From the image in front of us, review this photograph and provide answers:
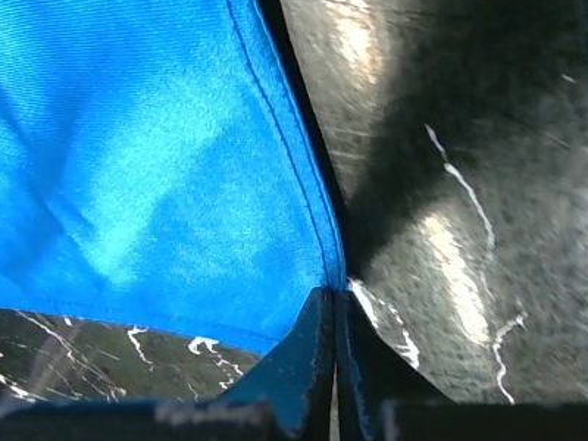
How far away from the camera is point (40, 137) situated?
0.511 feet

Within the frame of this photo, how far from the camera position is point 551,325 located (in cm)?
14.3

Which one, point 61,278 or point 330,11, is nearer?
point 330,11

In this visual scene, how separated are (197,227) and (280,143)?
0.144 ft

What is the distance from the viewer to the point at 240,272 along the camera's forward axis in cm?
16.9

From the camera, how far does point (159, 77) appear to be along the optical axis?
129 millimetres

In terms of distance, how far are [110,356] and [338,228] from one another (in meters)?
0.144

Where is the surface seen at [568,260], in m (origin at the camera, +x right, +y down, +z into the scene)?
(0.062, 0.009, 0.125)

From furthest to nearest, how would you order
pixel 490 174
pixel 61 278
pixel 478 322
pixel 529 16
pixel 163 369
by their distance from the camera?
pixel 163 369 > pixel 61 278 > pixel 478 322 > pixel 490 174 > pixel 529 16

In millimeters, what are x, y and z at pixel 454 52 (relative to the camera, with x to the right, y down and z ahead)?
(28, -30, 100)

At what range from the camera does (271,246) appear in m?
0.156

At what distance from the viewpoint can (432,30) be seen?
9.8 cm

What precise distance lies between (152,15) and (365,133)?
49mm

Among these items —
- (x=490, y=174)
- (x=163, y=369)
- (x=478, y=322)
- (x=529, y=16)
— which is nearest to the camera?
(x=529, y=16)

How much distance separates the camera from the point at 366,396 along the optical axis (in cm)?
7.9

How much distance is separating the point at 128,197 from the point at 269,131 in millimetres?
54

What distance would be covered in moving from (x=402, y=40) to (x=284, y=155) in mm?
40

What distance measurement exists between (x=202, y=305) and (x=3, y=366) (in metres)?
0.160

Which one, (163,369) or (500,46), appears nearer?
(500,46)

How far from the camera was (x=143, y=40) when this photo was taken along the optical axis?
123 mm

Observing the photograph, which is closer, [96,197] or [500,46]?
[500,46]

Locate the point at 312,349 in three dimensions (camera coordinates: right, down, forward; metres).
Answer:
(0.003, 0.023, 0.103)

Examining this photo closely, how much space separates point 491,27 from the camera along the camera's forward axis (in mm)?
94
